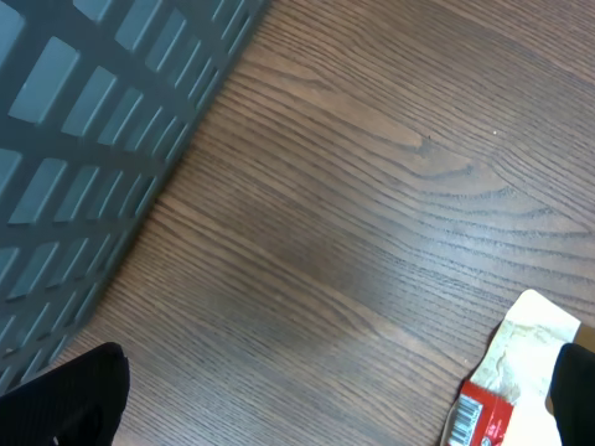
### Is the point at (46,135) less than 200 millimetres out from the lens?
yep

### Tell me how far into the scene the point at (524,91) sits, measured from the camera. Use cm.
It's roughly 26.6 centimetres from the lens.

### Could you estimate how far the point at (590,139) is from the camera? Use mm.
Its depth is about 261 millimetres.

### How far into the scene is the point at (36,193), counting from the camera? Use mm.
150 millimetres from the camera.

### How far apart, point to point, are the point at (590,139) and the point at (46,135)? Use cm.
About 31.2 centimetres, straight-line.

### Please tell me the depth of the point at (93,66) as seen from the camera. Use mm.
Looks like 140 millimetres.

